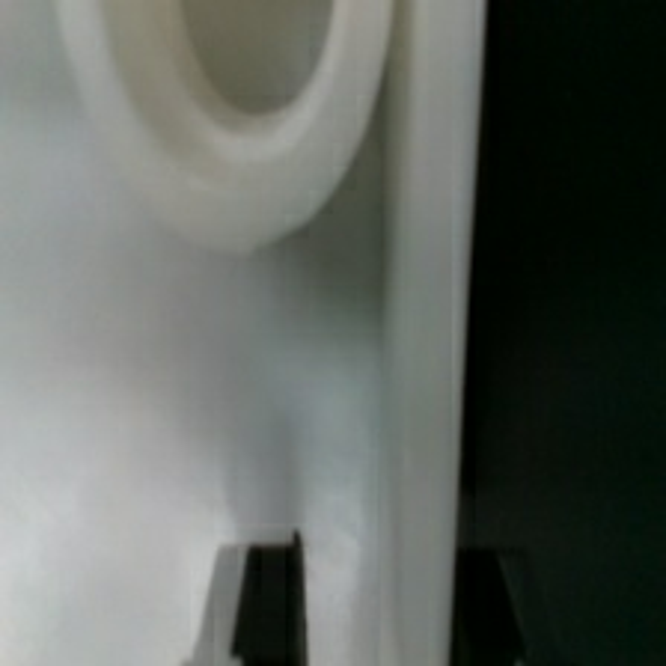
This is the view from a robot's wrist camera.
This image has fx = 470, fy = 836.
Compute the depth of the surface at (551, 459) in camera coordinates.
About 11.4 cm.
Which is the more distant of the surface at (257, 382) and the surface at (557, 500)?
The surface at (557, 500).
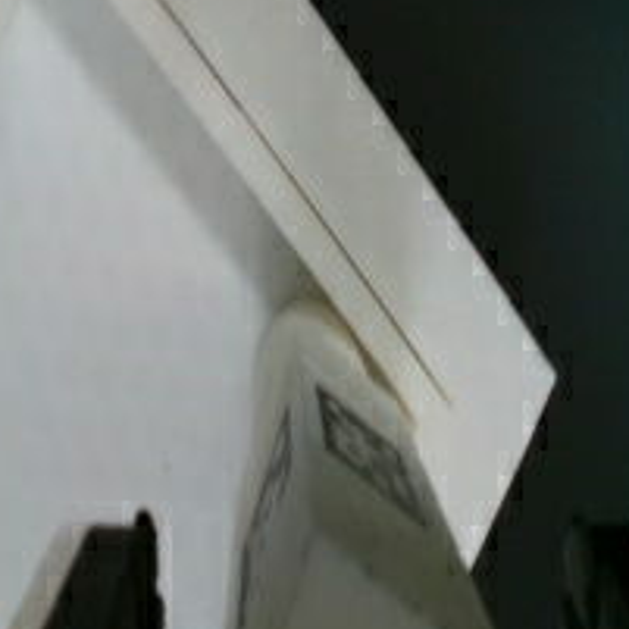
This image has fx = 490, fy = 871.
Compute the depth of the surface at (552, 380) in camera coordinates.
About 13.0 cm.
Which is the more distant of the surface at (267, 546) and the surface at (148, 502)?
The surface at (148, 502).
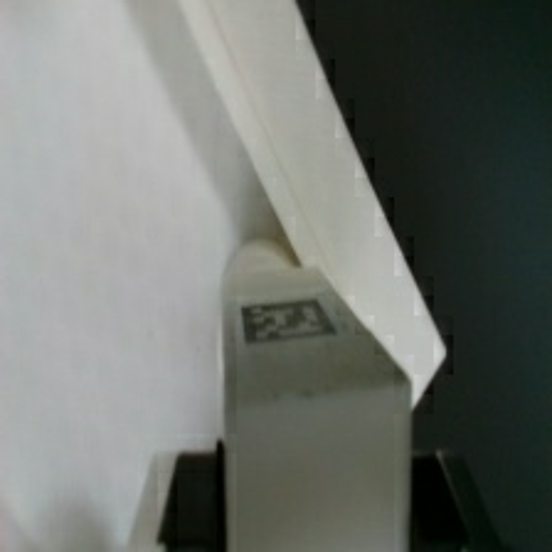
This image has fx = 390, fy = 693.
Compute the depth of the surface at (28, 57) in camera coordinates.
About 13.5 cm.
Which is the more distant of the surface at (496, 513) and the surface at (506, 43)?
The surface at (496, 513).
